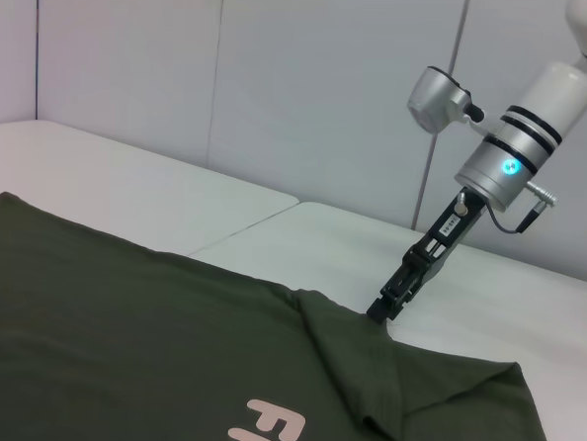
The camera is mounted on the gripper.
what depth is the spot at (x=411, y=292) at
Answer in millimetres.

595 mm

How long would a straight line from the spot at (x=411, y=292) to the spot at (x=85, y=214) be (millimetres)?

429 mm

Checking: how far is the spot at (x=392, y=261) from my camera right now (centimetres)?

78.7 cm

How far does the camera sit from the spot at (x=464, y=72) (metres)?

0.833 m

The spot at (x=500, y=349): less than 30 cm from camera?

No

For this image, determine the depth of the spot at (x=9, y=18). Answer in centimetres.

105.7 cm

